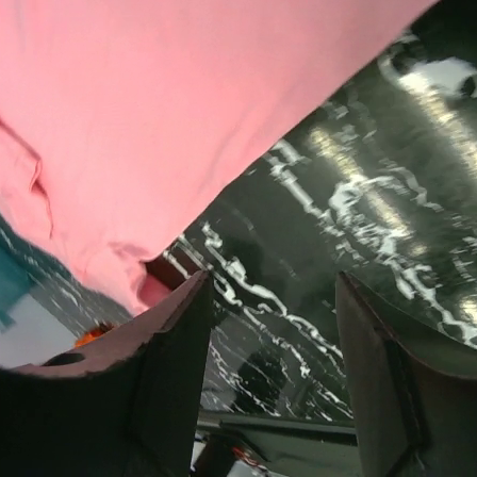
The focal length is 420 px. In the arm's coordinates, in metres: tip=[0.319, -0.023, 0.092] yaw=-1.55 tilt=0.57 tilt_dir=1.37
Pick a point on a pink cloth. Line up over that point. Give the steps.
Pink cloth: pixel (107, 94)
Going straight down, the gripper lands at: (366, 163)
Offset right in the picture ≈ -0.180 m
Offset up in the picture ≈ -0.006 m, ignoring height (the point only appears above the landing spot because of the viewpoint)
Picture right, in the arm's axes = (cos(yaw), sin(yaw)) = (cos(-1.55), sin(-1.55)) = (0.021, -1.000)
Picture up, in the arm's axes = (-sin(yaw), cos(yaw)) = (1.000, 0.021)
Move = offset right * picture right + offset up * picture up = -0.180 * (0.021, -1.000) + (-0.006) * (1.000, 0.021) = (-0.010, 0.180) m
Goal = tip + move = (0.319, -0.023) + (-0.010, 0.180) = (0.309, 0.157) m
Length of the move = sqrt((-0.010)^2 + 0.180^2) = 0.180 m
Lined up before the move (within 0.02 m)? 0.180 >= 0.02, so no
